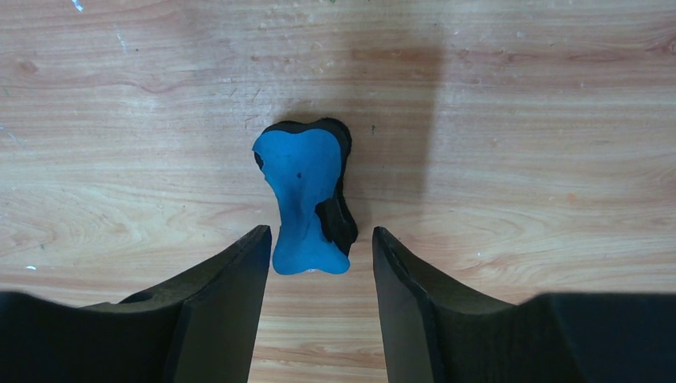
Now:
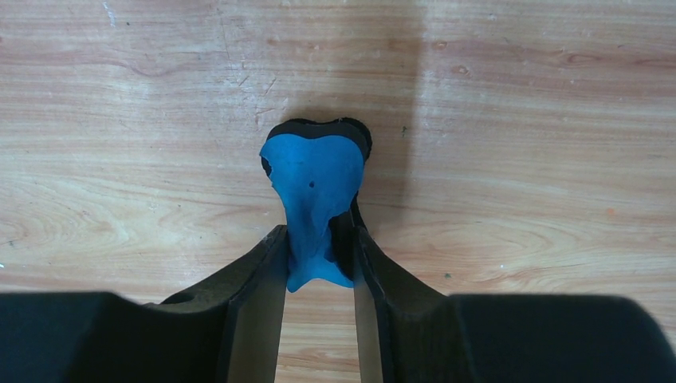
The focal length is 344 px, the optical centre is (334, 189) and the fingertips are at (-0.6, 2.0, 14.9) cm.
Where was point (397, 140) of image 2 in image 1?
[369, 138]
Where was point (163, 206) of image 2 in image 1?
[169, 207]
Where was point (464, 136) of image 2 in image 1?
[425, 131]
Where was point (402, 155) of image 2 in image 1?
[376, 151]
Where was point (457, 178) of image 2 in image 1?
[425, 170]
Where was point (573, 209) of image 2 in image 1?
[537, 195]
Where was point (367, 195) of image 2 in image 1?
[350, 189]
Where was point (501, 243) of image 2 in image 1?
[475, 231]
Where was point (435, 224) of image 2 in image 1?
[411, 215]
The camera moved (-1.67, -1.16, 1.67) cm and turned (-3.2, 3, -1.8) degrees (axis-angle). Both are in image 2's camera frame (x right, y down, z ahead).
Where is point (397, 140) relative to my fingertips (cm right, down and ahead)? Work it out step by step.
In image 1: (369, 138)
Lens distortion: small
Corrected for the turn = (369, 138) rotated by (3.2, -3, 1.8) degrees = (353, 119)
Shift in x = 353 - 397 = -44 px
Pixels from centre = 353 - 334 = 19 px
Depth = (focal length * move right - pixels from centre * move ahead) / shift = (344 * (-1.67) - 19 * 1.67) / (-44) = (-574.48 - 31.73) / (-44) = -606.21 / (-44) = 13.8 cm
Right of the camera = (x - centre x) * depth / focal length = (397 - 334) * 13.8 / 344 = 2.5 cm
Down from the camera = (y - centre y) * depth / focal length = (140 - 189) * 13.8 / 344 = -2.0 cm
Offset = (right, down, depth) - fingertips = (2.5, -2.0, 13.8) - (-0.6, 2.0, 14.9) = (3.1, -4.0, -1.1) cm
Between the fingers? no
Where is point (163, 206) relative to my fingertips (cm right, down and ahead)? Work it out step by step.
In image 1: (169, 207)
Lens distortion: small
Corrected for the turn = (169, 207) rotated by (3.2, -3, 1.8) degrees = (146, 182)
Shift in y = 182 - 206 = -24 px
Pixels from centre = 182 - 189 = -7 px
Depth = (focal length * move down - pixels from centre * move ahead) / shift = (344 * (-1.16) - (-7) * 1.67) / (-24) = (-399.04 - (-11.69)) / (-24) = -387.35 / (-24) = 16.1 cm
Right of the camera = (x - centre x) * depth / focal length = (163 - 334) * 16.1 / 344 = -8.0 cm
Down from the camera = (y - centre y) * depth / focal length = (206 - 189) * 16.1 / 344 = 0.8 cm
Offset = (right, down, depth) - fingertips = (-8.0, 0.8, 16.1) - (-0.6, 2.0, 14.9) = (-7.4, -1.2, 1.2) cm
Between the fingers? no
